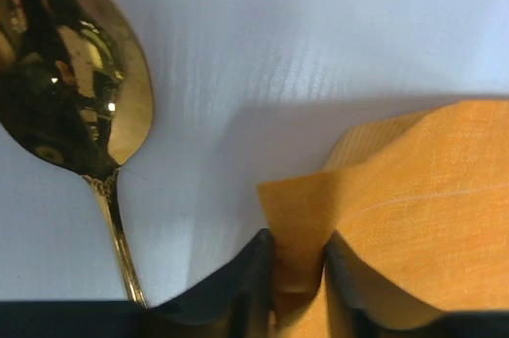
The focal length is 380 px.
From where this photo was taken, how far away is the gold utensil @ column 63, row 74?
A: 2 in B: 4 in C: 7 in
B
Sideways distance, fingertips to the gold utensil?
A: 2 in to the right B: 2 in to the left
B
